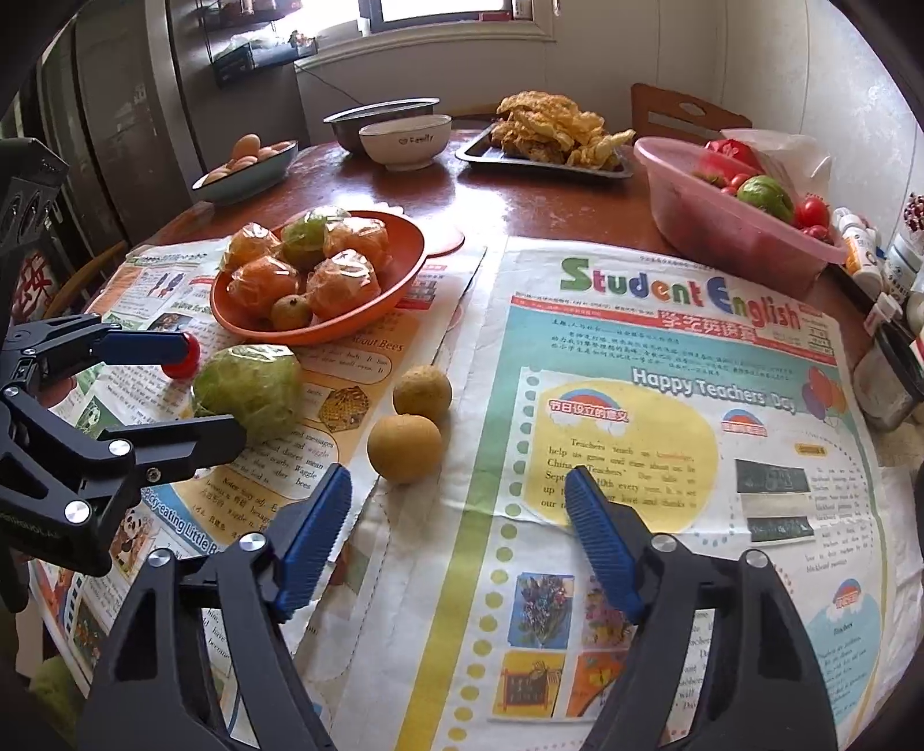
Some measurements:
how wide would u say the small tan round fruit located at x=405, y=444 is
[a] 2.6 cm
[b] 1.4 cm
[a]
Between the steel bowl located at x=347, y=121 and the small tan round fruit located at x=405, y=444, how far is it?
[a] 49.8 cm
[b] 23.2 cm
[c] 34.0 cm
[d] 15.9 cm
[a]
Between the small tan round fruit located at x=405, y=444 and the steel bowl located at x=347, y=121, what's closest to the camera?
[a] the steel bowl
[b] the small tan round fruit
[b]
Estimate how far from the lens the white bowl located at x=402, y=144 is.
[a] 78.3 cm
[b] 21.0 cm
[c] 50.5 cm
[d] 32.6 cm
[d]
